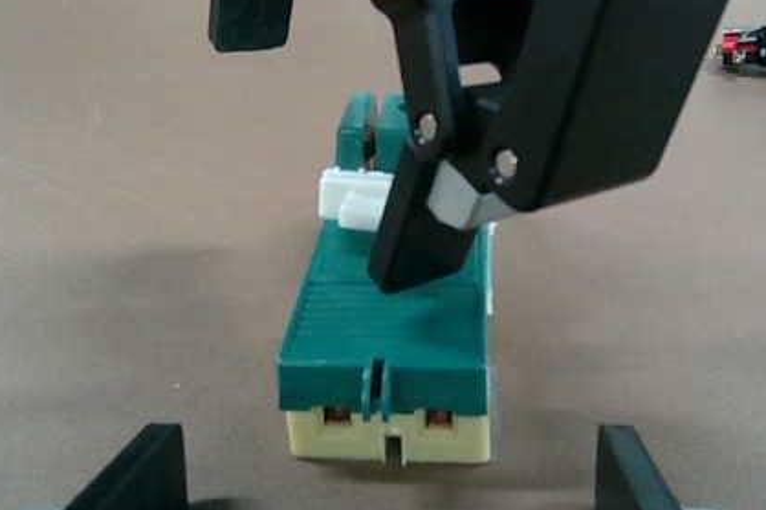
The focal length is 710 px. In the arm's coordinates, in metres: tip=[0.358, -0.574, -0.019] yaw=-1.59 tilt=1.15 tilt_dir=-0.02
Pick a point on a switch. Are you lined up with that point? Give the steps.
Switch: at (394, 329)
Where the gripper would land if lowered straight down: (389, 467)
Error right in the image: about 0.002 m
Error up in the image: about 0.006 m
Image right, in the arm's axes = (cos(yaw), sin(yaw)) = (cos(-1.59), sin(-1.59)) = (-0.019, -1.000)
Image up, in the arm's axes = (-sin(yaw), cos(yaw)) = (1.000, -0.019)
Move = error right * image right + error up * image up = 0.002 * (-0.019, -1.000) + 0.006 * (1.000, -0.019) = (0.006, -0.002) m
Goal = tip + move = (0.358, -0.574) + (0.006, -0.002) = (0.364, -0.576) m
Distance to move = sqrt(0.006^2 + (-0.002)^2) = 0.006 m
Lined up (within 0.02 m)? 0.006 < 0.02, so yes
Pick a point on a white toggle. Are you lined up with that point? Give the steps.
White toggle: at (352, 193)
Where the gripper would land if lowered straight down: (389, 467)
Error right in the image: about -0.009 m
Error up in the image: about 0.039 m
Image right, in the arm's axes = (cos(yaw), sin(yaw)) = (cos(-1.59), sin(-1.59)) = (-0.019, -1.000)
Image up, in the arm's axes = (-sin(yaw), cos(yaw)) = (1.000, -0.019)
Move = error right * image right + error up * image up = -0.009 * (-0.019, -1.000) + 0.039 * (1.000, -0.019) = (0.039, 0.008) m
Goal = tip + move = (0.358, -0.574) + (0.039, 0.008) = (0.397, -0.566) m
Distance to move = sqrt(0.039^2 + 0.008^2) = 0.040 m
Lined up (within 0.02 m)? 0.040 >= 0.02, so no
